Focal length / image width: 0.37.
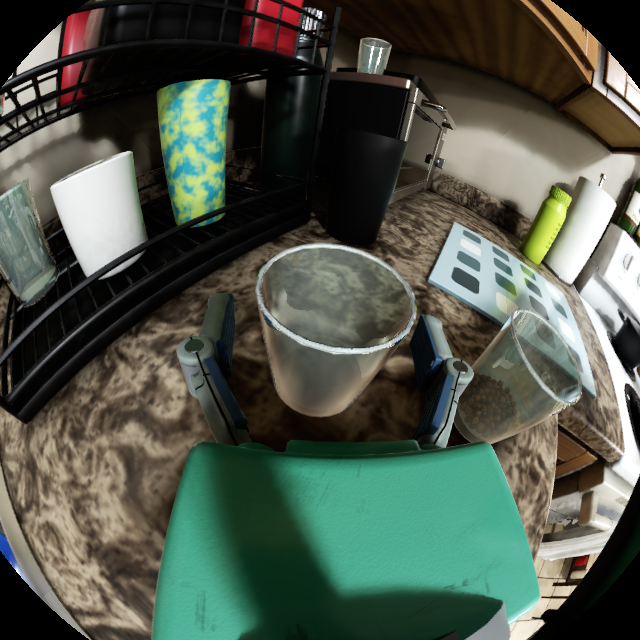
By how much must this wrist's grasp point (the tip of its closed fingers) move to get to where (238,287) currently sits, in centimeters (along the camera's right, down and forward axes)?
(-8.0, -3.3, 8.2)

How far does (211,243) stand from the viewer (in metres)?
0.196

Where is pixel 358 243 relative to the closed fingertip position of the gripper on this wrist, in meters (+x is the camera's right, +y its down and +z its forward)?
(0.044, -0.099, 0.158)

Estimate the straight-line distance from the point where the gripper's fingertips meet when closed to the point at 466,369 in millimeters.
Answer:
73

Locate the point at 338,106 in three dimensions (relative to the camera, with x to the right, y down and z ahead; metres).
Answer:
(0.030, -0.344, 0.273)

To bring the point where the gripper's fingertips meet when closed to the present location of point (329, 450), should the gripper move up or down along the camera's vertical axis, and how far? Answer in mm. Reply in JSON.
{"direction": "down", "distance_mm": 25}

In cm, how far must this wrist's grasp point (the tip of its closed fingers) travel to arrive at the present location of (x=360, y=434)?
7.1

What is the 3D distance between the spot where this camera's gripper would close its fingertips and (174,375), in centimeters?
11.3

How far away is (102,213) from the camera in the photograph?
11.2 cm

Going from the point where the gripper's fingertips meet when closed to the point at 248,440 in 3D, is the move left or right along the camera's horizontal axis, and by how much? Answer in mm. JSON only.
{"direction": "left", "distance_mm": 26}

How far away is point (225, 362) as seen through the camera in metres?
0.093

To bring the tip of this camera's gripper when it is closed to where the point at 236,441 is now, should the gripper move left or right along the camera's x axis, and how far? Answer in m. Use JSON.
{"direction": "left", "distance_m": 0.029}

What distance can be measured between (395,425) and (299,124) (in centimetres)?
36.7

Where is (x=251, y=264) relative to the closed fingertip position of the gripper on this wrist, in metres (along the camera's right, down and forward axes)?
(-0.075, -0.060, 0.108)

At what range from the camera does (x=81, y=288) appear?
104 millimetres

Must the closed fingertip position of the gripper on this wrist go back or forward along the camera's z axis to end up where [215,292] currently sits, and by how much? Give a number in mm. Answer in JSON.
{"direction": "forward", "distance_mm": 74}

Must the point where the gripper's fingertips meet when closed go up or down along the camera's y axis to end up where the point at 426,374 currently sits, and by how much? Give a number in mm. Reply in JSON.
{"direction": "down", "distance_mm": 22}

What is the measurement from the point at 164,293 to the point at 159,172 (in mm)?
265

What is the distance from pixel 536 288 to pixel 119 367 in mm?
584

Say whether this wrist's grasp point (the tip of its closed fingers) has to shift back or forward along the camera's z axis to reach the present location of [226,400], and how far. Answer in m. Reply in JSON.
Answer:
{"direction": "back", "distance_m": 0.062}
